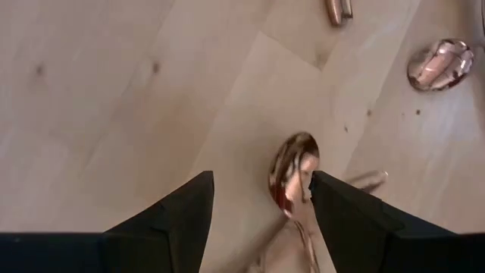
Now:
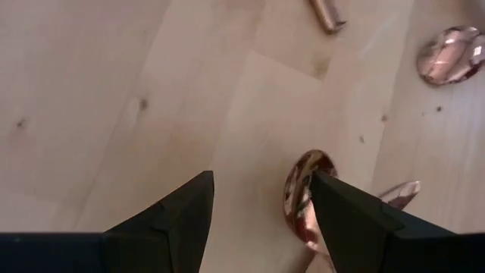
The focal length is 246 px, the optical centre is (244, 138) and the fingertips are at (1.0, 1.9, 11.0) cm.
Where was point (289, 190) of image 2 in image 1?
[276, 164]
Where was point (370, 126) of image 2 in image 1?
[355, 118]
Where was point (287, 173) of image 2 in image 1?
[276, 148]
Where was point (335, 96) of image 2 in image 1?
[329, 86]
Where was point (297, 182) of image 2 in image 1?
[284, 158]
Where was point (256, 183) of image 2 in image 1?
[247, 154]
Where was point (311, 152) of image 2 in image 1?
[300, 133]
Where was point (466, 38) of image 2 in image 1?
[456, 51]
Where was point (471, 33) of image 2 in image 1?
[461, 47]
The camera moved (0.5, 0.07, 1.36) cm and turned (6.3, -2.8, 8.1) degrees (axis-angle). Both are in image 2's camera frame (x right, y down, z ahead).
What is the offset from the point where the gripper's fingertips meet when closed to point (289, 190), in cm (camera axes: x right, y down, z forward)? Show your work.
In image 1: (276, 164)
Lens distortion: small
With the camera's turn undone = (276, 164) rotated by (-6.3, 2.8, -8.1) degrees = (294, 186)
Disparity in x = 294 - 289 = 5 px, too small to triangulate
Depth by eye ≈ 12.2 cm
Right of the camera = (x - centre x) * depth / focal length = (289 - 244) * 12.2 / 246 = 2.2 cm
Down from the camera = (y - centre y) * depth / focal length = (190 - 138) * 12.2 / 246 = 2.6 cm
Offset = (right, down, depth) - fingertips = (2.2, 2.6, 12.2) - (1.0, 1.9, 11.0) = (1.2, 0.7, 1.2) cm
If I closed now, would that point be between the fingertips? maybe
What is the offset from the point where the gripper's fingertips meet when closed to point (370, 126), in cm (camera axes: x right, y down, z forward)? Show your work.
In image 1: (355, 118)
Lens distortion: small
With the camera's turn undone = (355, 118) rotated by (-6.3, 2.8, -8.1) degrees = (367, 128)
Disparity in x = 367 - 370 = -3 px, too small to triangulate
Depth by eye ≈ 14.7 cm
Right of the camera = (x - centre x) * depth / focal length = (370 - 244) * 14.7 / 246 = 7.5 cm
Down from the camera = (y - centre y) * depth / focal length = (126 - 138) * 14.7 / 246 = -0.7 cm
Offset = (right, down, depth) - fingertips = (7.5, -0.7, 14.7) - (1.0, 1.9, 11.0) = (6.5, -2.6, 3.7) cm
If I closed now, would that point be between the fingertips? no
